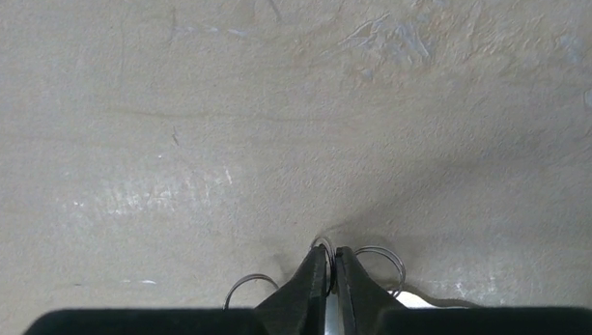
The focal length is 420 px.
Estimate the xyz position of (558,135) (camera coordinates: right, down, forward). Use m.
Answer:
(0.094, -0.011, 0.141)

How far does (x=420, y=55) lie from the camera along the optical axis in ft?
0.476

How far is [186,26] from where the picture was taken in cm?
15.8

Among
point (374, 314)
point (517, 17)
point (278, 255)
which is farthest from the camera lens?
point (278, 255)

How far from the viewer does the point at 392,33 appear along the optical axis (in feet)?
0.477

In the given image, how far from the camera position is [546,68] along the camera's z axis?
0.453 feet

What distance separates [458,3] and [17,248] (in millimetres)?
199

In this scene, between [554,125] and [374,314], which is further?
[554,125]

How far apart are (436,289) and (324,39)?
103 millimetres

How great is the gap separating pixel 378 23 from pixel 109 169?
11.7 cm

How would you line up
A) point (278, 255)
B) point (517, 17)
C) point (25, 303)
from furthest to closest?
point (25, 303) → point (278, 255) → point (517, 17)

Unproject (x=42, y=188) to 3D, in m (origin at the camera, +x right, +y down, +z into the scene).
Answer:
(-0.101, 0.009, 0.178)

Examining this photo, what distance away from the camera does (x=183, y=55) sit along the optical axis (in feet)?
0.524

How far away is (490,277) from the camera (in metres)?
0.153

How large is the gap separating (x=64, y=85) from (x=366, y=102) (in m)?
0.116

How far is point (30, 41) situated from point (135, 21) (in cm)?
4.3

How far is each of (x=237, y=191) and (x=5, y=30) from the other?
0.107m

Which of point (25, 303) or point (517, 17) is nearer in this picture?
point (517, 17)

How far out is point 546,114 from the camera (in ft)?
0.461

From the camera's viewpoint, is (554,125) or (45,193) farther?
(45,193)

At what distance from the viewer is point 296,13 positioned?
0.150 metres

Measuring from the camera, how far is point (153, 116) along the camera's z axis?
16.5 cm

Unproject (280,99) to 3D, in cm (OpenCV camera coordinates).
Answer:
(-0.5, -2.5, 15.6)
